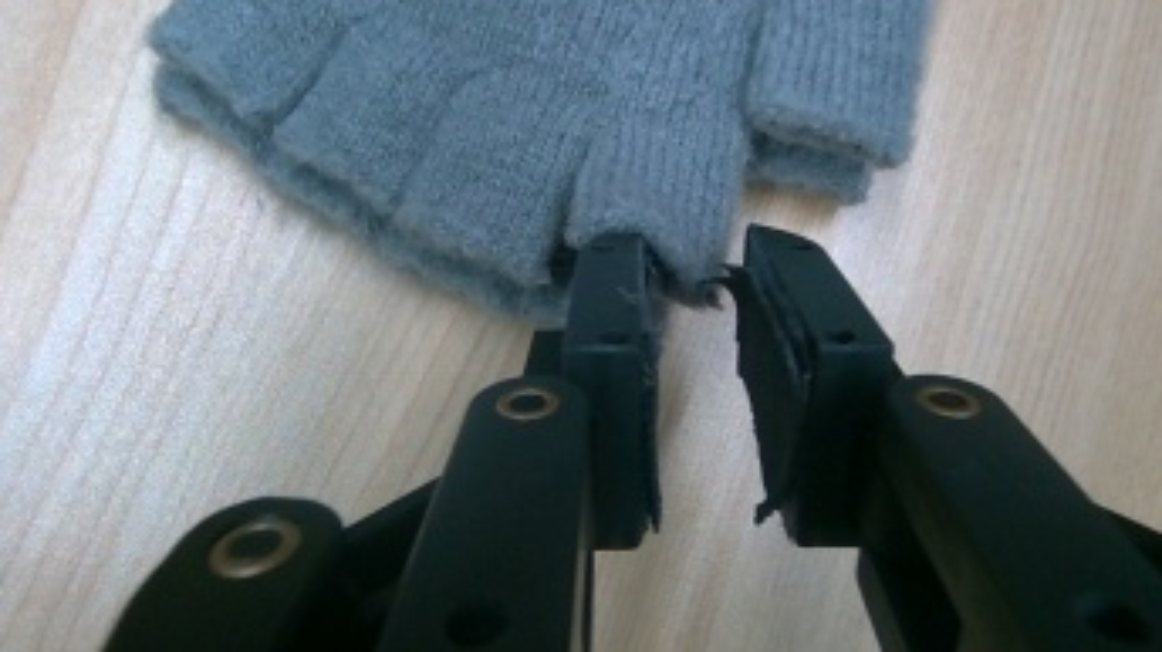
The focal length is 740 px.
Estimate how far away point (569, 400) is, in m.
0.07
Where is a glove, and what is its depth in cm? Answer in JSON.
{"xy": [508, 76], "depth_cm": 12.6}
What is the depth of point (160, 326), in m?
0.12
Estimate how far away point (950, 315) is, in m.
0.14
